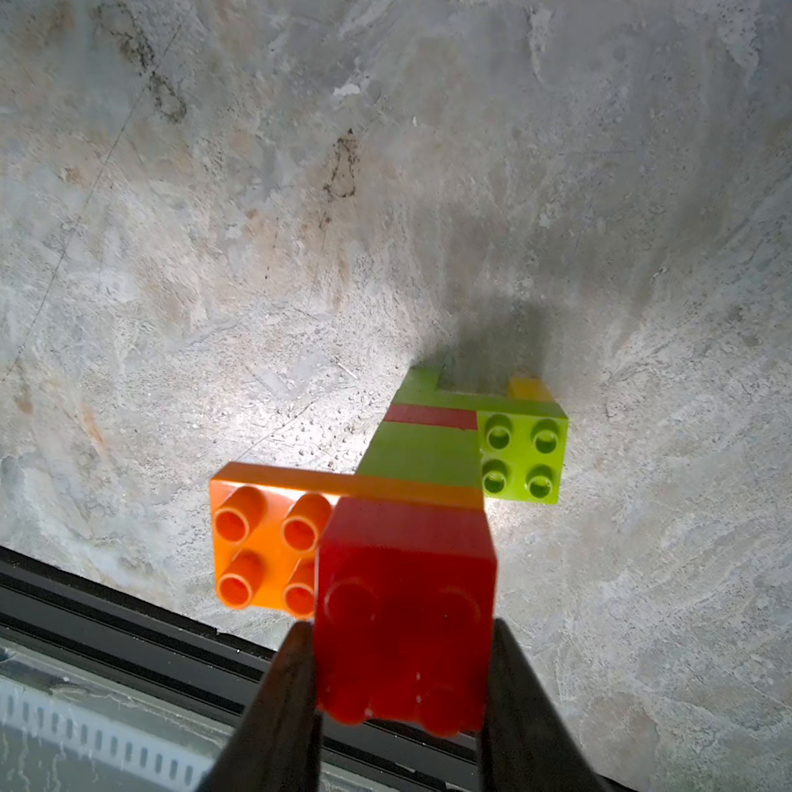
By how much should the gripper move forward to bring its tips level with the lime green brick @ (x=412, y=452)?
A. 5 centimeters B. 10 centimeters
A.
